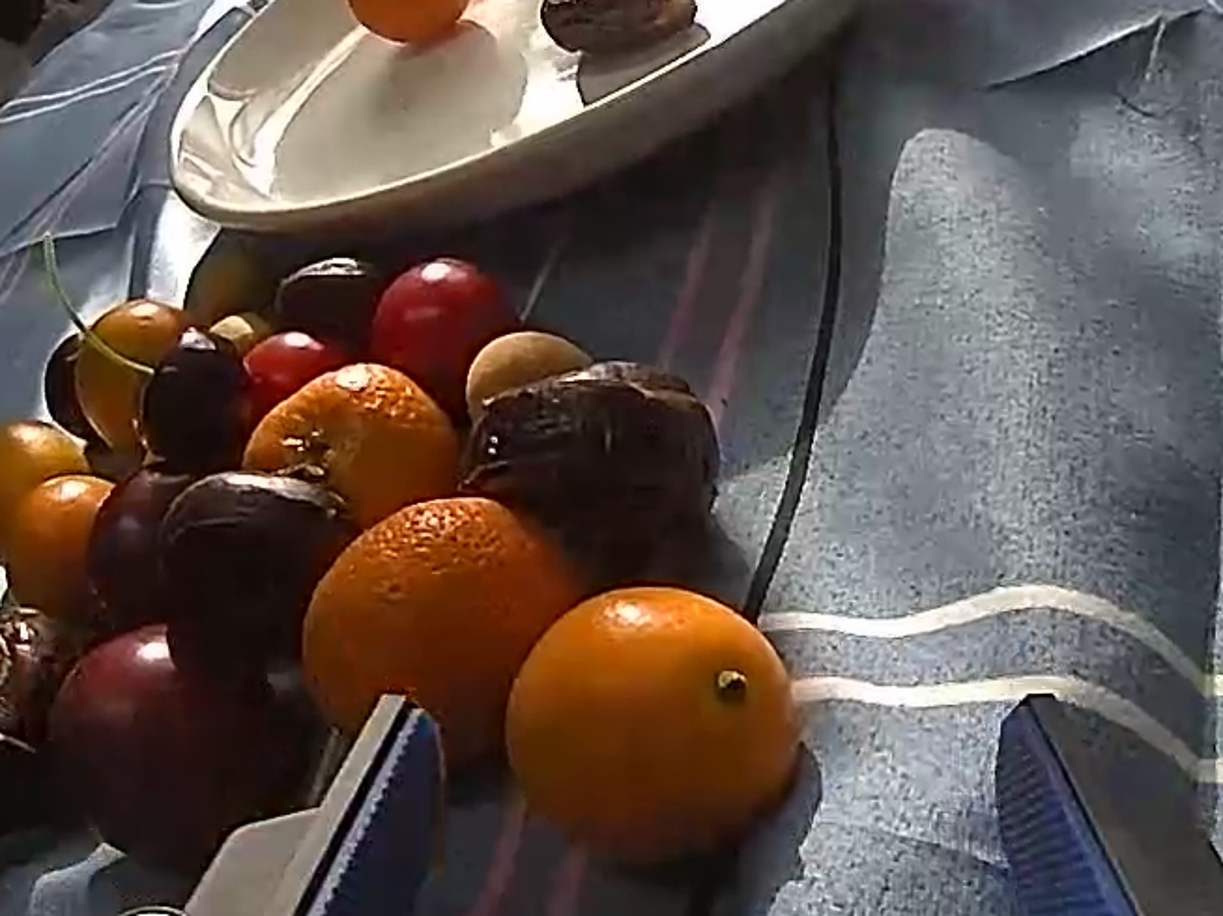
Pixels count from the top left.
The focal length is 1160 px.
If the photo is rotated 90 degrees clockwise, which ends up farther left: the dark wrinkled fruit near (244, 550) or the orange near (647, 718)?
The orange.
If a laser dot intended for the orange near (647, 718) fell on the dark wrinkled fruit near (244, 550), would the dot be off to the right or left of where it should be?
Left.
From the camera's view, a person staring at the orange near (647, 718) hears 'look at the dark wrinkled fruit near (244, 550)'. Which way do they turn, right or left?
Left.
